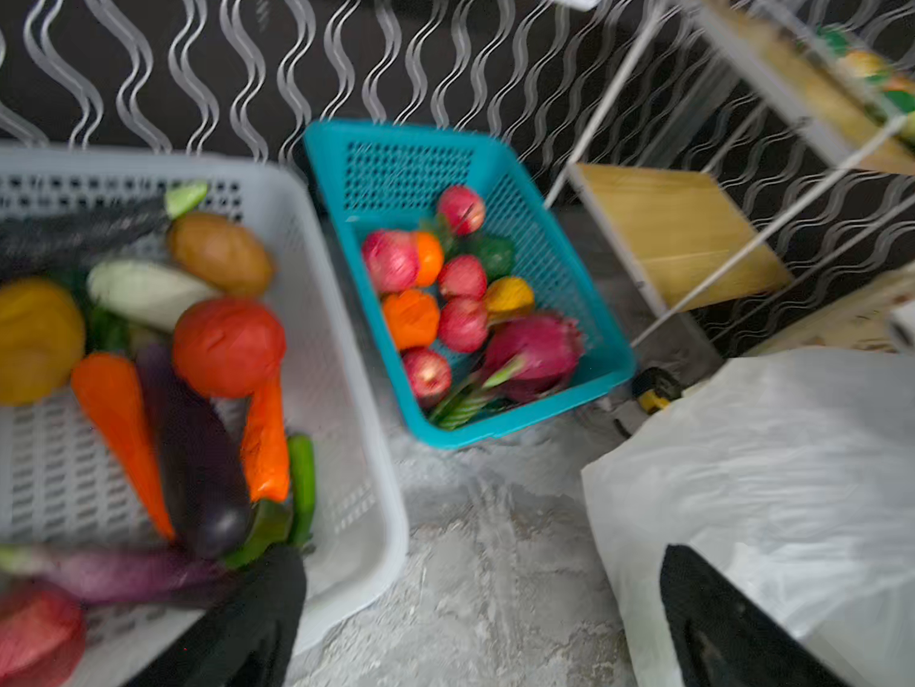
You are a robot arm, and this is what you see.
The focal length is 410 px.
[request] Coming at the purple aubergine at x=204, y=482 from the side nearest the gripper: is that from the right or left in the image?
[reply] right
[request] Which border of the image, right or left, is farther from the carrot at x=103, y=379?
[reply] right
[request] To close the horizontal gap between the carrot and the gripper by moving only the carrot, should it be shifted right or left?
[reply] right
